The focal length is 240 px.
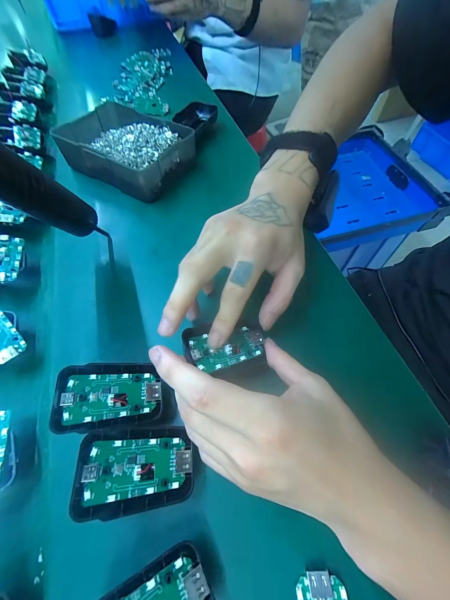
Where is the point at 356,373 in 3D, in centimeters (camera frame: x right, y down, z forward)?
(11.8, 6.5, 21.7)

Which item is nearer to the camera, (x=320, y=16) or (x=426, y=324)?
(x=426, y=324)

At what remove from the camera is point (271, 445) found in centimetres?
12.4

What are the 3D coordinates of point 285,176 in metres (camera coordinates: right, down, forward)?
(0.054, -0.110, 0.218)

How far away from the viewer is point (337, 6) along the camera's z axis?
1.01 m

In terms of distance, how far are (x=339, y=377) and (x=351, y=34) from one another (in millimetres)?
352

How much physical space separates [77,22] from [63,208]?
789 mm

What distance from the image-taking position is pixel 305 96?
0.25m

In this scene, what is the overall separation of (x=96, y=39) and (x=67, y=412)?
90.7 centimetres

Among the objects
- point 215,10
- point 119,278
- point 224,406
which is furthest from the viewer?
point 215,10

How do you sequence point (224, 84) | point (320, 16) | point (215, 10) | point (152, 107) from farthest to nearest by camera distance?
1. point (320, 16)
2. point (224, 84)
3. point (215, 10)
4. point (152, 107)

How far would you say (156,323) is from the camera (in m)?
0.24

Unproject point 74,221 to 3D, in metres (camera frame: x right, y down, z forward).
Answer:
(-0.137, -0.071, 0.221)

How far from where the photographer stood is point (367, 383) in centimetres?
20.9

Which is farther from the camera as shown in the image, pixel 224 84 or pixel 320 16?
pixel 320 16

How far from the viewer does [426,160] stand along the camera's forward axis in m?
1.49

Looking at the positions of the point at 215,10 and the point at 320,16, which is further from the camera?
the point at 320,16

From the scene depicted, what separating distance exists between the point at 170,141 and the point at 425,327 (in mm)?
397

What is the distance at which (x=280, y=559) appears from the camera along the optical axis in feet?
0.52

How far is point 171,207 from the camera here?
1.046 feet

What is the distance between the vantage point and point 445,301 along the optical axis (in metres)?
0.27

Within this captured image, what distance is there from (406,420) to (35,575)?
0.27 metres

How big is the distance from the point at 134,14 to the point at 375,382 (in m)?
1.01
